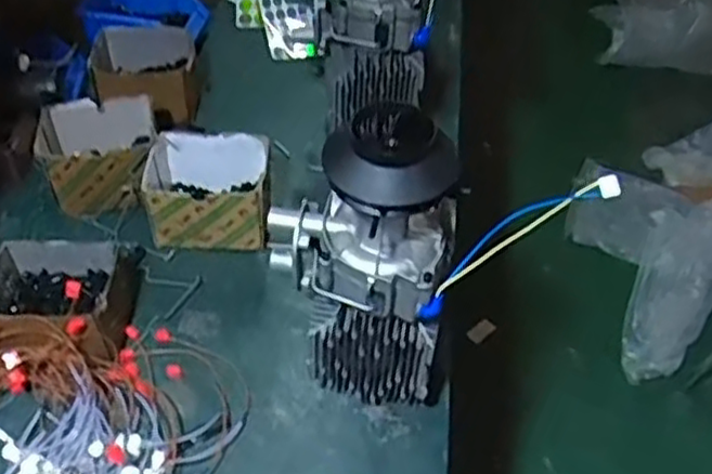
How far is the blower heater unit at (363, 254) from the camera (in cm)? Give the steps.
Edges: (386, 101), (361, 401)
True span ~ 27.3 cm
Span in the image = sqrt((386 - 361)**2 + (401 - 101)**2) = 301 px
Focal length ~ 770 px
Distance from the camera = focal length * true span / span in the image = 770 * 27.3 / 301 = 69.8 cm
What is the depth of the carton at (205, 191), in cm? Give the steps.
Edges: (140, 191), (270, 191)
True span ~ 16.0 cm
Span in the image = 270 - 140 = 130 px
Distance from the camera = focal length * true span / span in the image = 770 * 16.0 / 130 = 94.8 cm
